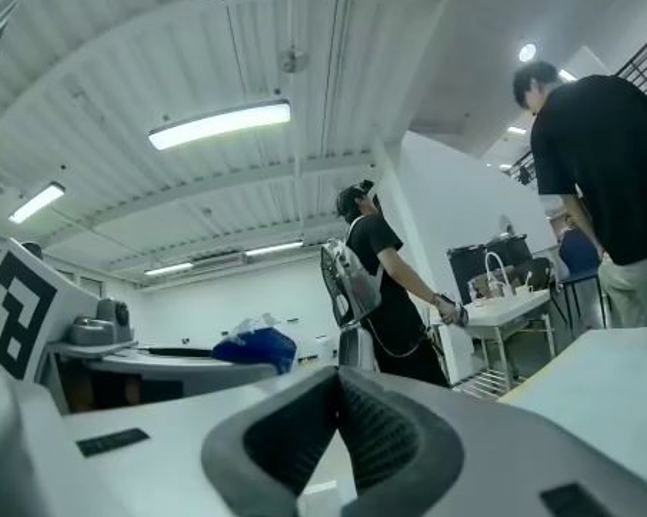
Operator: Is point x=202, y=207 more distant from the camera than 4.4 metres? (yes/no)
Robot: No.
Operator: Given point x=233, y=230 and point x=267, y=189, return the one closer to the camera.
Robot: Point x=267, y=189.
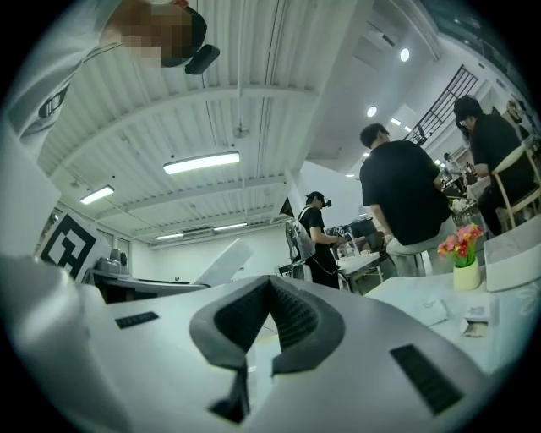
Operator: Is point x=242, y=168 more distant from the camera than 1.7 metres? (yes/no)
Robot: Yes.
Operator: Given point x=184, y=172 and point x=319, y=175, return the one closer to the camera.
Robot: Point x=184, y=172.
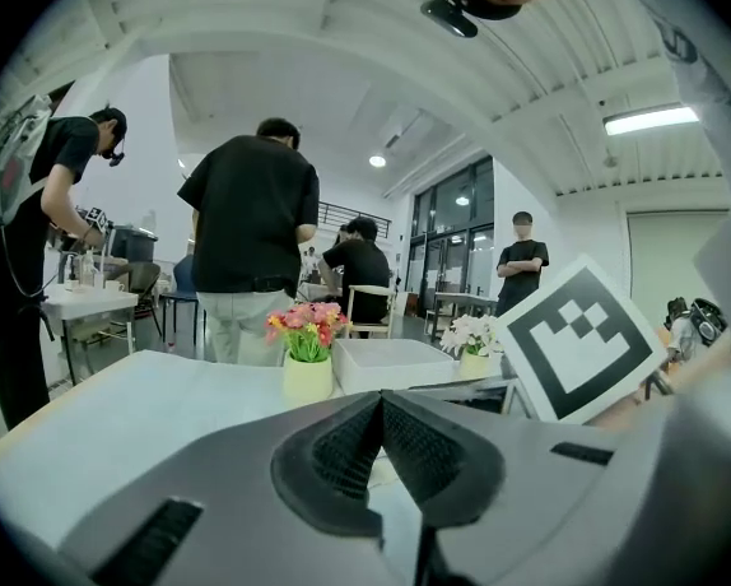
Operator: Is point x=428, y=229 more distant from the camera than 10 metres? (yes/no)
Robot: No.
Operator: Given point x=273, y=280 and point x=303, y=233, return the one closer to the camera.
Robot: Point x=273, y=280.
